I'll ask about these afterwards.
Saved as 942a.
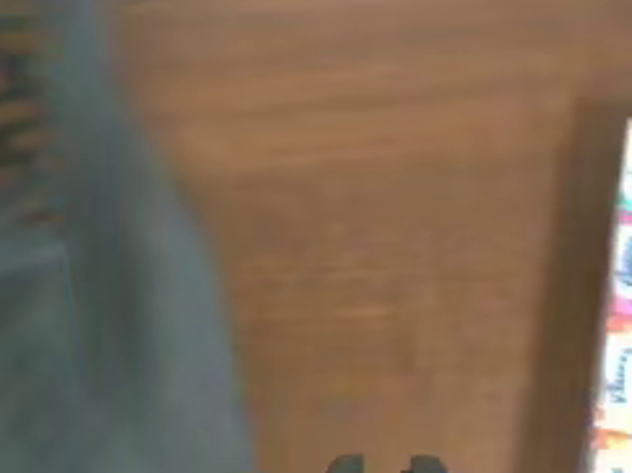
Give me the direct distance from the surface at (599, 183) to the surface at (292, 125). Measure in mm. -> 187 mm
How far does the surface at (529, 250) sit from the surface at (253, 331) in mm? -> 162 mm
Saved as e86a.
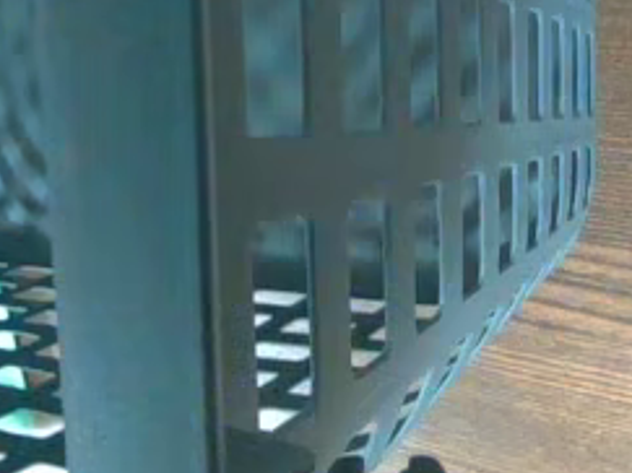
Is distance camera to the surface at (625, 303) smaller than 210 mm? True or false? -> false
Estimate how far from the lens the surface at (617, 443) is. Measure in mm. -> 322 mm
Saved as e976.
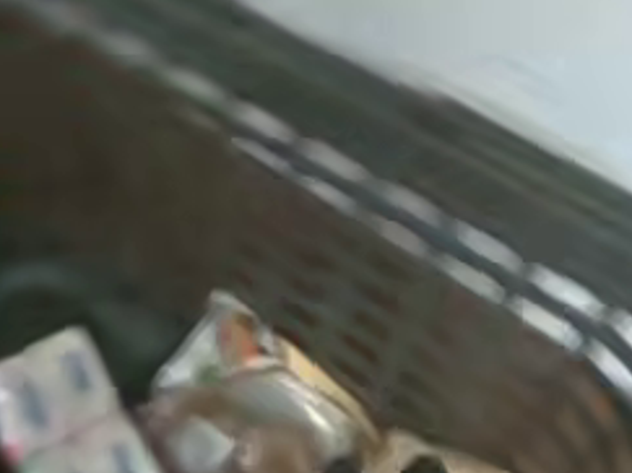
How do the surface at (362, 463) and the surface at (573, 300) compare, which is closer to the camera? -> the surface at (573, 300)
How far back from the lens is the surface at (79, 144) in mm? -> 462 mm
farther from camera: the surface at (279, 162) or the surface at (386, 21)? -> the surface at (386, 21)
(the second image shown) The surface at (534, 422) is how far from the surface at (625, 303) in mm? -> 64 mm
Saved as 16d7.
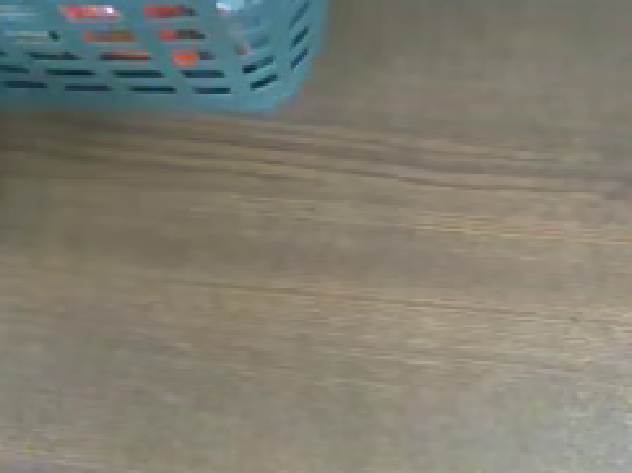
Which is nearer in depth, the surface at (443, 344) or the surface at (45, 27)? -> the surface at (45, 27)
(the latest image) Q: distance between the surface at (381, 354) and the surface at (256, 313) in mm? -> 73 mm
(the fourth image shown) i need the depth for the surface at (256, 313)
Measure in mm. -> 477 mm
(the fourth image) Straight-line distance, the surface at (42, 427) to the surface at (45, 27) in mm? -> 213 mm
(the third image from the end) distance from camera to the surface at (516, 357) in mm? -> 340 mm
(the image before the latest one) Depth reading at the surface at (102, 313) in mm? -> 536 mm
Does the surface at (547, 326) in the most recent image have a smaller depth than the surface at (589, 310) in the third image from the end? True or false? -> false
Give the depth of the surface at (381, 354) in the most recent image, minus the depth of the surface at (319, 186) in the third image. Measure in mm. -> 87 mm
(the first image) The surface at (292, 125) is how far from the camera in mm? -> 521 mm
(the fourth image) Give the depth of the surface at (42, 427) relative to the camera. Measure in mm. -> 472 mm
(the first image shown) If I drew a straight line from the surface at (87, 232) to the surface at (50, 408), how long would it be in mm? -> 277 mm
